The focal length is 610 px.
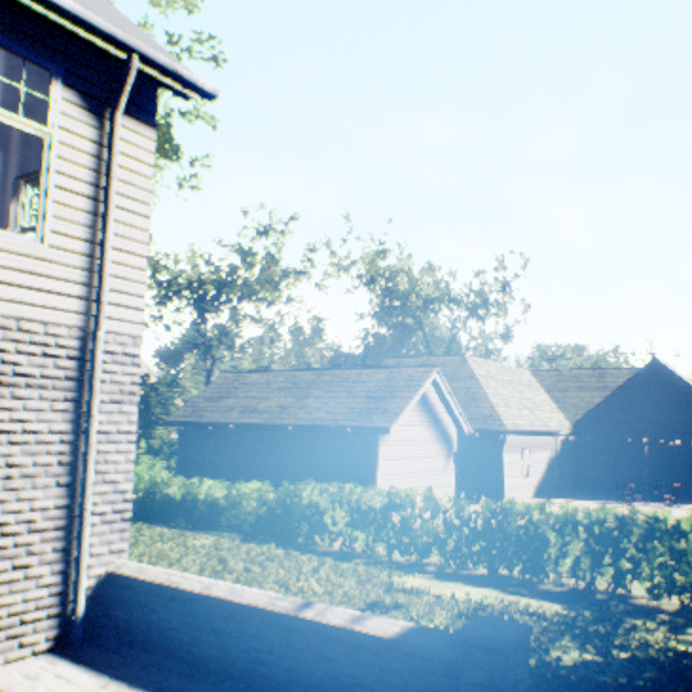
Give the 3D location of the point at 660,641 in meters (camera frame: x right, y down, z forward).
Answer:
(5.01, 4.74, 8.75)

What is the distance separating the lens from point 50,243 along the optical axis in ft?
23.9

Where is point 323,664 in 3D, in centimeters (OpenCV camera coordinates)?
(-18, 284, 534)

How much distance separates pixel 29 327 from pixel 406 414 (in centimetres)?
1461

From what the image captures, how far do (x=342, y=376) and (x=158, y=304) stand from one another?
22.3 m

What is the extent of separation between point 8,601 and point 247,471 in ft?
56.2

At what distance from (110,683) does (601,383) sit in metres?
37.2

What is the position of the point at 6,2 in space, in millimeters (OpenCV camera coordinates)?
(-3385, -3490, 7121)

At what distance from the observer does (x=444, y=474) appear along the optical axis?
23137 millimetres

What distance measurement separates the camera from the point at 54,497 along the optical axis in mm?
7105

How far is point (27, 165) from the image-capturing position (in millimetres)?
9982

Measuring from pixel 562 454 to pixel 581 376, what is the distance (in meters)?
8.22

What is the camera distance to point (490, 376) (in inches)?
1355

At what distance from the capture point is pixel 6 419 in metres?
6.82

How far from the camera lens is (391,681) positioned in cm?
487

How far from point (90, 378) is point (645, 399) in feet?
107

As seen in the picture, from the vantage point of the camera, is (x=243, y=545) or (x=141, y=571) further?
(x=243, y=545)

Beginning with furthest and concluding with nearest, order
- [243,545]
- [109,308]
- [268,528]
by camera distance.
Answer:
1. [268,528]
2. [243,545]
3. [109,308]

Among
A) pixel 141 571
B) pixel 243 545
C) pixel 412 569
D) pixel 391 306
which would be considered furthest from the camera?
pixel 391 306

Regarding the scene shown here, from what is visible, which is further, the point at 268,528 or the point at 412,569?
the point at 268,528

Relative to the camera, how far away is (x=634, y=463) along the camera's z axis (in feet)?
107

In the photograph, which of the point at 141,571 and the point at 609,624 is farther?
the point at 609,624

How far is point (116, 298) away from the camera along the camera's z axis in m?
7.81
